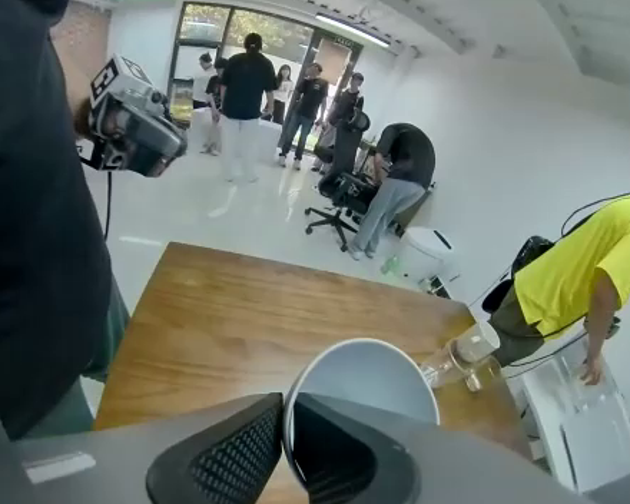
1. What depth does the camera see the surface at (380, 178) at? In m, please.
1.823
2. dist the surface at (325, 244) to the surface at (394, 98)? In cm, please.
371.2
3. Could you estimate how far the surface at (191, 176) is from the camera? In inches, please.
88.8
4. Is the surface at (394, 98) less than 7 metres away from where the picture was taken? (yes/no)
yes
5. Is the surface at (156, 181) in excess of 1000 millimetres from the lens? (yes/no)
yes
